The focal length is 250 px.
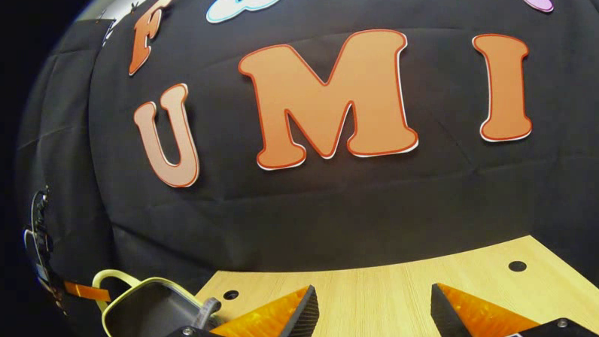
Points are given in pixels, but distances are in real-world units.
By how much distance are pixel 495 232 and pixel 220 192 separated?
78.8 cm

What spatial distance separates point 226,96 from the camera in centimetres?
53.9

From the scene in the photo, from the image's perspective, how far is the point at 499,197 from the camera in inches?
18.23

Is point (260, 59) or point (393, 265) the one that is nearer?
point (260, 59)

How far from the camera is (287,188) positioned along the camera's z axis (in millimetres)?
589

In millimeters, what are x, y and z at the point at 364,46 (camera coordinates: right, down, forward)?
(115, -291, 432)

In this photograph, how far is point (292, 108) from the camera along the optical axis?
511 millimetres

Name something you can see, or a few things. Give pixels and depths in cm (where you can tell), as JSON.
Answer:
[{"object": "baking dish", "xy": [147, 315]}, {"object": "tabletop", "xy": [373, 296], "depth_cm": 51.3}]

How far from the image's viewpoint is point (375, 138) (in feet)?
1.622

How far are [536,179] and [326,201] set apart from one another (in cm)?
58.3

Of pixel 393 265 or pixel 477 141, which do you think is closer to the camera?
pixel 477 141

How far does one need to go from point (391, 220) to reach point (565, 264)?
0.540 m

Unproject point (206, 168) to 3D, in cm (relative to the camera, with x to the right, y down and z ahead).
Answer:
(-25.5, -0.5, 62.5)

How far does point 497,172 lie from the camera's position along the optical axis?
1.462ft

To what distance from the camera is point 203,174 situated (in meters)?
0.635

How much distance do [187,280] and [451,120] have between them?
43.72 inches

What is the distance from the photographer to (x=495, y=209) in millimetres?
476

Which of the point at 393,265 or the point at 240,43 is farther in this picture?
the point at 393,265
